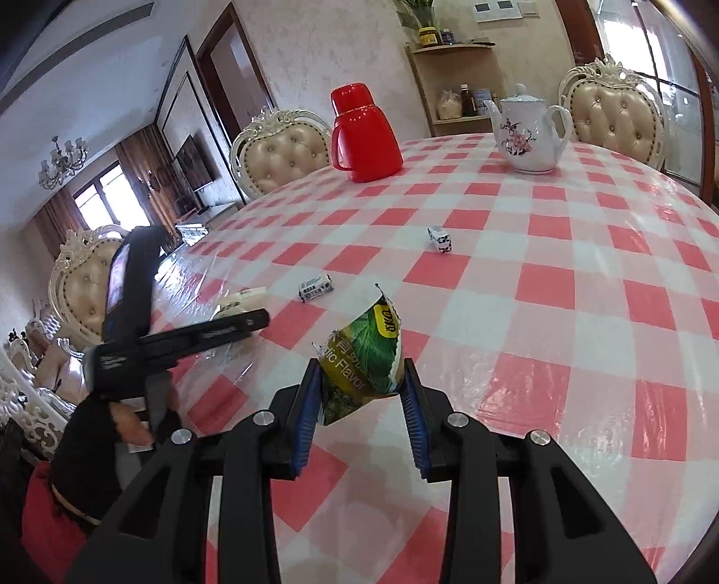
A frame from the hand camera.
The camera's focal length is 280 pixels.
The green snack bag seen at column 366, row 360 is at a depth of 0.099 m.
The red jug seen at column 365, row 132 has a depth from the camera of 0.517 m.
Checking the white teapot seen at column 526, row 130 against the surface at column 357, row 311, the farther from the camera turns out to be the white teapot seen at column 526, row 130.
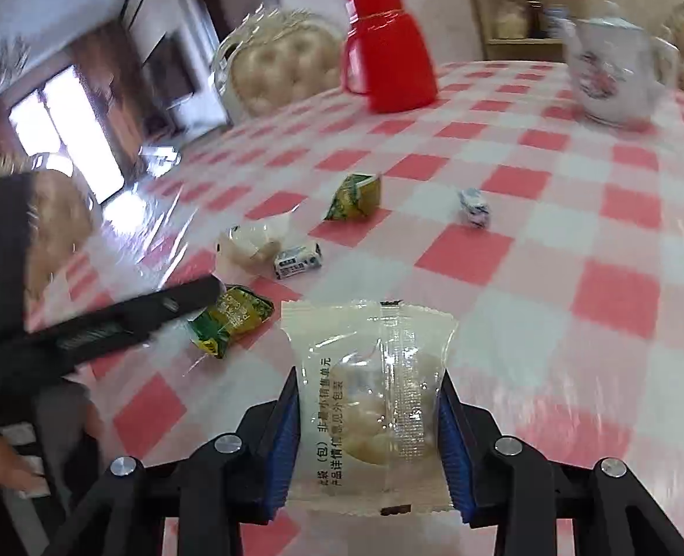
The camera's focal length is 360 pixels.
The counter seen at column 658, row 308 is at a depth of 0.149 m.
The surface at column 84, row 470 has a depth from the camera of 0.136 m.
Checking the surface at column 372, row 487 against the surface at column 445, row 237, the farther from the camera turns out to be the surface at column 445, row 237.
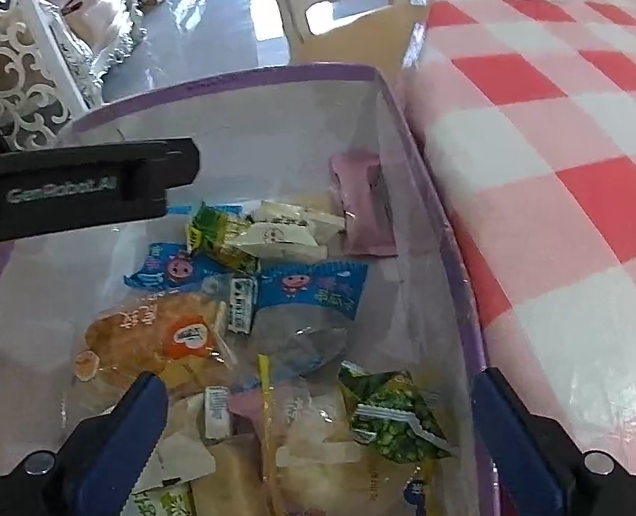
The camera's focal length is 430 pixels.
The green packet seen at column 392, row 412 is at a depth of 0.162 m.
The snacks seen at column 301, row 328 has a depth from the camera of 0.246 m.
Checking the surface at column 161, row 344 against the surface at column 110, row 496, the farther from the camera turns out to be the surface at column 161, row 344.
